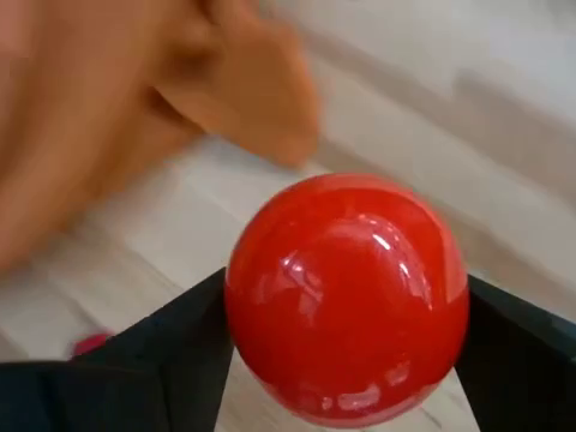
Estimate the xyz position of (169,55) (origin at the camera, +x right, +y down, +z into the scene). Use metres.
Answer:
(-0.052, -0.071, 0.174)

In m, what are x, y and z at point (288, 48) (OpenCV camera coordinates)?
(0.000, -0.072, 0.167)

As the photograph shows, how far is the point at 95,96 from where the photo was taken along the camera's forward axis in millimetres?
177

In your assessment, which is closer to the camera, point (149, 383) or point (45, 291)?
point (149, 383)

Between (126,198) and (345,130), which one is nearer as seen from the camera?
(345,130)

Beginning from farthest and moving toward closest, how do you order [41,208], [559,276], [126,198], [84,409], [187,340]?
[126,198] → [41,208] → [559,276] → [187,340] → [84,409]

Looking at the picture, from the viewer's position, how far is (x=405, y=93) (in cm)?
17.9

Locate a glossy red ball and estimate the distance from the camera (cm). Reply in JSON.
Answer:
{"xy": [346, 298], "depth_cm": 7.5}

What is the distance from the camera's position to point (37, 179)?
18.7 cm

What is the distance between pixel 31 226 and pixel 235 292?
0.16m

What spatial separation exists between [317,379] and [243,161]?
0.14 meters

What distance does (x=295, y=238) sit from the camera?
0.254 ft

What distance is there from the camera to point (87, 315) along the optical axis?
223 mm

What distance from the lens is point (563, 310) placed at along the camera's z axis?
0.16m

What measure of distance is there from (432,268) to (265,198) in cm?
12.8

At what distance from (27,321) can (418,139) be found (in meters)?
0.24

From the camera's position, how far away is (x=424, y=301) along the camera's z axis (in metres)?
0.07

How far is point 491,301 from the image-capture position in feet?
0.26
